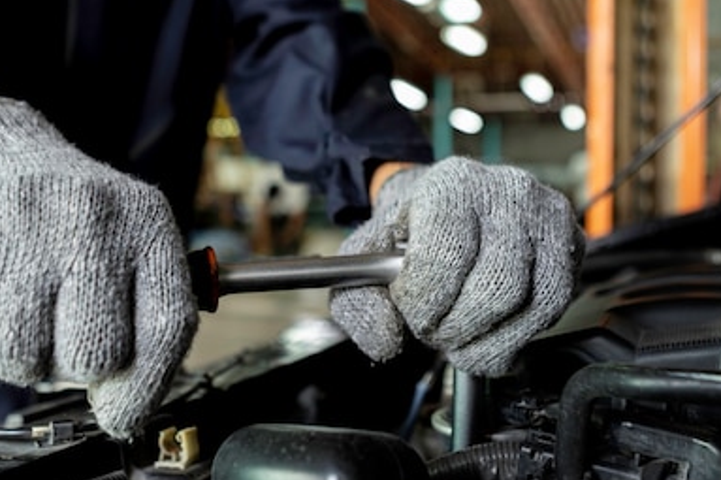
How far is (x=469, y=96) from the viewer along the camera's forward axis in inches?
632

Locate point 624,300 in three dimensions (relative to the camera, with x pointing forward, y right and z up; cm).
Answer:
(101, 29, -7)

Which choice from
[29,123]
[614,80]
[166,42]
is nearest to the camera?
[29,123]

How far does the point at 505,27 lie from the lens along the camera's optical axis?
1499 centimetres

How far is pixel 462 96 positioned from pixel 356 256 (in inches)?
620

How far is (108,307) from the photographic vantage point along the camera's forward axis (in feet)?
1.92

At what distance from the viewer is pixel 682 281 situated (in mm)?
1057

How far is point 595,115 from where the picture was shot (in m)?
2.65

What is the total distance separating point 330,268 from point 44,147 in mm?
246

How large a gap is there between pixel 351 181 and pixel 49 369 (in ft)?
1.90

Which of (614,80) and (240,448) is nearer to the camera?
(240,448)

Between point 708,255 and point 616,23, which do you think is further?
point 616,23

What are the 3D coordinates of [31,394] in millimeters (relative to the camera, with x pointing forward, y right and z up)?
(1330, -506, -237)

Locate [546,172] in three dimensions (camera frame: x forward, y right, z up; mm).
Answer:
(18140, 3778, 1394)

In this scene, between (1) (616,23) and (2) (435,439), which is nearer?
(2) (435,439)

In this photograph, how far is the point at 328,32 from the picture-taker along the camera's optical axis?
1275mm

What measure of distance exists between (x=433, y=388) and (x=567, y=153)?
1882 cm

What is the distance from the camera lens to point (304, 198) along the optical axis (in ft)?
32.1

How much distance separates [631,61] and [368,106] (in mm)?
1738

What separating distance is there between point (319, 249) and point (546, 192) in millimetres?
8944

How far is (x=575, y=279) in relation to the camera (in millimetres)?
798

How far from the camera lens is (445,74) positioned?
15111 mm

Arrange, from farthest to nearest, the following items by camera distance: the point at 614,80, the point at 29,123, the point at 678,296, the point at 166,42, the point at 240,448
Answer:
the point at 614,80 > the point at 166,42 > the point at 678,296 > the point at 29,123 > the point at 240,448
